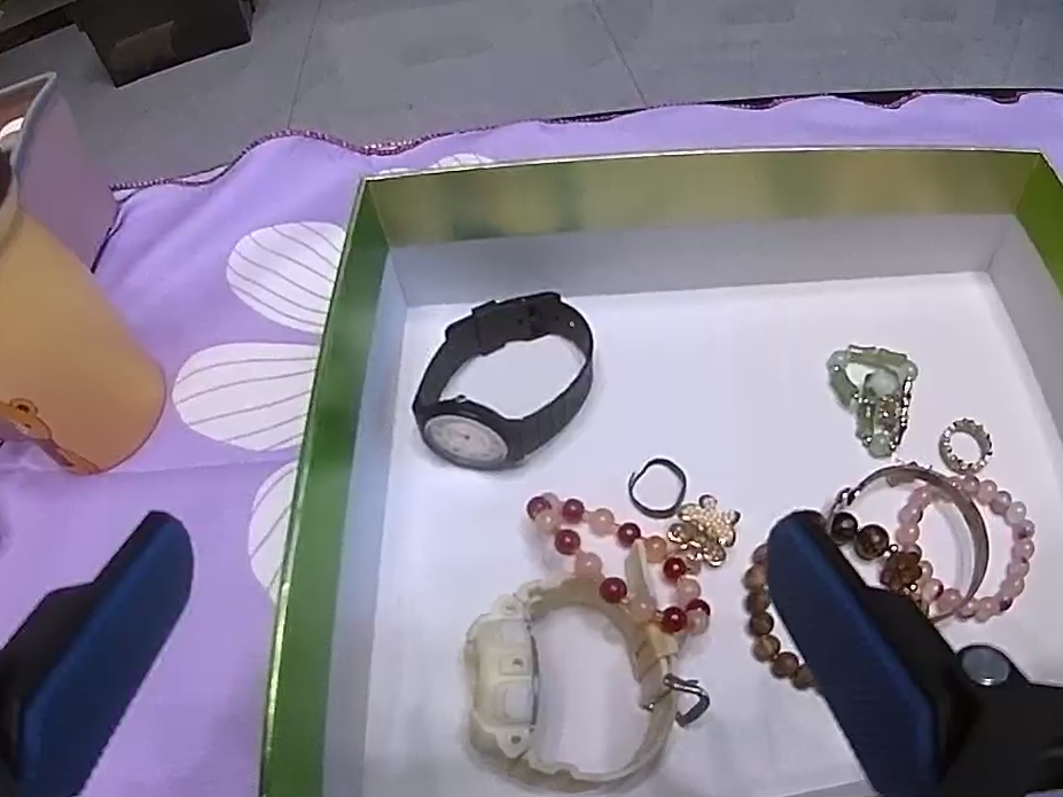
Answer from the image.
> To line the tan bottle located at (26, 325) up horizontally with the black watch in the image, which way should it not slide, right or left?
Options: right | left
left
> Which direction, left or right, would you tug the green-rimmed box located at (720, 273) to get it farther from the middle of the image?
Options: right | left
right
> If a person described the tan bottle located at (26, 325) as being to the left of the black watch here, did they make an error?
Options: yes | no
no
